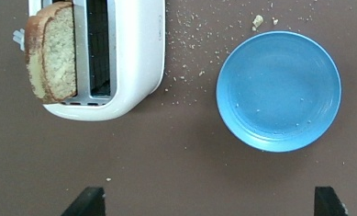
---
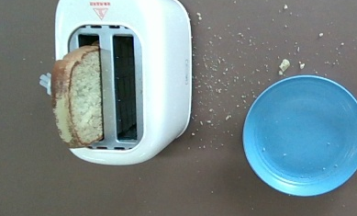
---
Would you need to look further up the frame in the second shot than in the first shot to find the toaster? No
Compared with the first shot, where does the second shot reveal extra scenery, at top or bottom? Top
